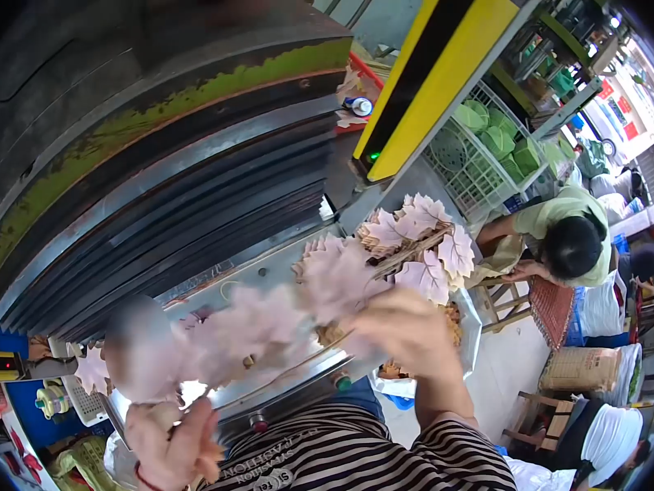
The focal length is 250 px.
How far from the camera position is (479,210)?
661 mm

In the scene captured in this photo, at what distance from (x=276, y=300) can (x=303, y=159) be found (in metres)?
0.141

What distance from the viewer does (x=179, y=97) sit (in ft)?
0.362

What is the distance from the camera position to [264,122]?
17.2 cm

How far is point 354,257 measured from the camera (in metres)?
0.261

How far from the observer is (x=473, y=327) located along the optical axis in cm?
73.1

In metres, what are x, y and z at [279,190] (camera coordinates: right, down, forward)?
(-0.051, -0.059, 0.266)

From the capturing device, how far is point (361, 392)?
1.404 feet

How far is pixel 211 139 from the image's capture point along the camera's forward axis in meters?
0.157

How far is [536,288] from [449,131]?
2.050ft

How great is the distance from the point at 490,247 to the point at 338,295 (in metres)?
0.892

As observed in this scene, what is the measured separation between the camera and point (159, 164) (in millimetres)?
143

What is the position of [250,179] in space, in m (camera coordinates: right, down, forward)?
(-0.070, -0.061, 0.220)

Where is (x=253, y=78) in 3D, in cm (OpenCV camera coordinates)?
(-4.6, -10.6, 12.9)

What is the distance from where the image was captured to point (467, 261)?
38.0 cm

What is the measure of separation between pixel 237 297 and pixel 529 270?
3.023 ft
